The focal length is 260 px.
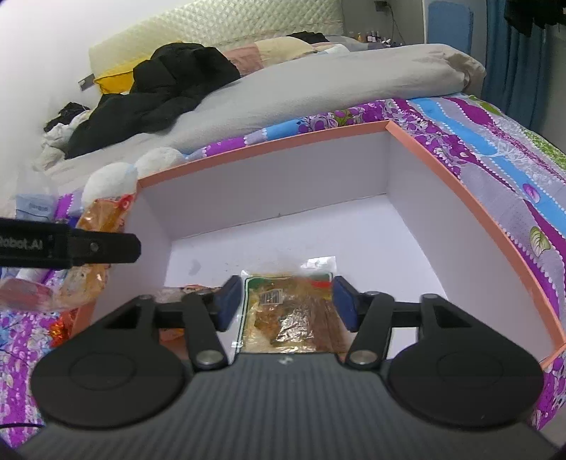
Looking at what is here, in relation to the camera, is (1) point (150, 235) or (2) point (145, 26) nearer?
(1) point (150, 235)

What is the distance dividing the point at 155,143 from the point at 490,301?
680 mm

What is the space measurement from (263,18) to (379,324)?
185.4cm

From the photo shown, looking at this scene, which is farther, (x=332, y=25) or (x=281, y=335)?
(x=332, y=25)

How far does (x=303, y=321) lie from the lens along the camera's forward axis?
235 millimetres

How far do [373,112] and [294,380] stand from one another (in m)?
0.559

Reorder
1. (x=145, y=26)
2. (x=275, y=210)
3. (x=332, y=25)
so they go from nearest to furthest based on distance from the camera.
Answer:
(x=275, y=210), (x=145, y=26), (x=332, y=25)

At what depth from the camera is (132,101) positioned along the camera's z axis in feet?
2.008

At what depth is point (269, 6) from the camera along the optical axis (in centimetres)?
129.7

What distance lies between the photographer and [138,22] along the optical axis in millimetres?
1187

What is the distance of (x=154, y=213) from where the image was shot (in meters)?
0.325

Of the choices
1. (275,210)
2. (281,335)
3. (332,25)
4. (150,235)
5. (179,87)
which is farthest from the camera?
(332,25)

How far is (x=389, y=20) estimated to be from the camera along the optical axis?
1.426 metres

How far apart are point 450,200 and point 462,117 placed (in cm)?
47.4

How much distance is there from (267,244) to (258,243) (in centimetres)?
1.3

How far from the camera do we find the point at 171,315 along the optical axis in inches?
3.23

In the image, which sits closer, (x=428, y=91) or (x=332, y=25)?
(x=428, y=91)

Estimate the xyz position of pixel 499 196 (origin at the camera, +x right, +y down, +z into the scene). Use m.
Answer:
(0.294, -0.031, 0.276)

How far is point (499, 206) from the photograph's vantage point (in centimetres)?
26.8

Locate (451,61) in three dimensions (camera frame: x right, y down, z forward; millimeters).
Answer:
(524, -504, 604)

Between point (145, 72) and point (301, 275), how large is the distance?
0.832 meters

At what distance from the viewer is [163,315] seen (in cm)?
8.1

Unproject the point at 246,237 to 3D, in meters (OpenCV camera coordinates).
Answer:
(-0.055, 0.025, 0.347)
